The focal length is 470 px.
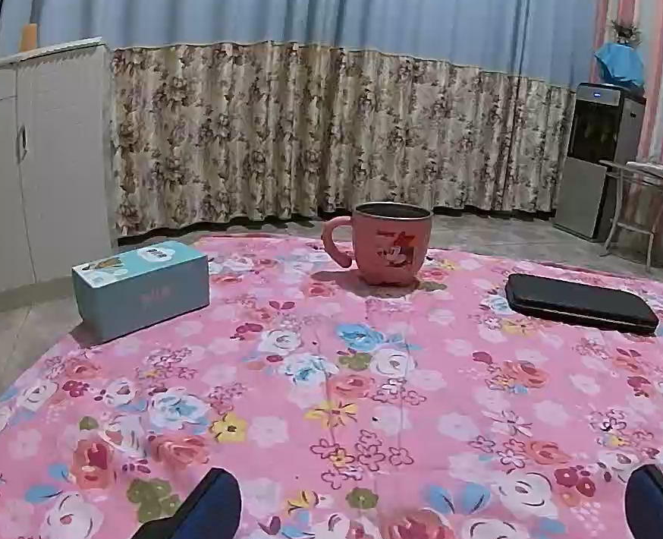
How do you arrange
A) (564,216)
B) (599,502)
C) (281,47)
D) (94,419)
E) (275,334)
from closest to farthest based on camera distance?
(599,502)
(94,419)
(275,334)
(281,47)
(564,216)

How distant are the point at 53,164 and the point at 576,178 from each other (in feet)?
9.467

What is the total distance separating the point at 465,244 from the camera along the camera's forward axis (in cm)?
234.1

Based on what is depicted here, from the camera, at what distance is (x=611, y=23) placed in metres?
2.531

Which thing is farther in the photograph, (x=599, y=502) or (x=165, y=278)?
(x=165, y=278)

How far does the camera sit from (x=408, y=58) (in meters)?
2.449

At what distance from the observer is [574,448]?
22.9cm

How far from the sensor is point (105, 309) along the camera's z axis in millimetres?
339

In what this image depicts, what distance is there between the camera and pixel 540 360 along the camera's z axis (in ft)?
1.075

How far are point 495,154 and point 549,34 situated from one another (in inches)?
37.14

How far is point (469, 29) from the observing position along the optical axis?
247.6cm

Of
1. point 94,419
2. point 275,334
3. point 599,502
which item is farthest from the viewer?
point 275,334

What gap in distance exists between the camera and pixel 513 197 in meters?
2.951

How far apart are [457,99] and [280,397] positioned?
2701 mm

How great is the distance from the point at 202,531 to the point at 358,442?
164 mm

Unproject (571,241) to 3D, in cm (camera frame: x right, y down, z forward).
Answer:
(143.1, -20.3, 257.8)

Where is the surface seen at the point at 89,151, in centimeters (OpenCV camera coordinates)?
(-89.6, -45.0, 151.6)

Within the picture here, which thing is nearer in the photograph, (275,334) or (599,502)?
(599,502)

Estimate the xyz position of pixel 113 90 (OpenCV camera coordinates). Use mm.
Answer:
(-1058, -860, 1942)

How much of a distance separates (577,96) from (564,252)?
117.5cm

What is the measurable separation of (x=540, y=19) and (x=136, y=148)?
2505 millimetres

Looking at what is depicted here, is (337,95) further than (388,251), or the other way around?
(337,95)

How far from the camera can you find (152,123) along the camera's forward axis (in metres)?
2.103
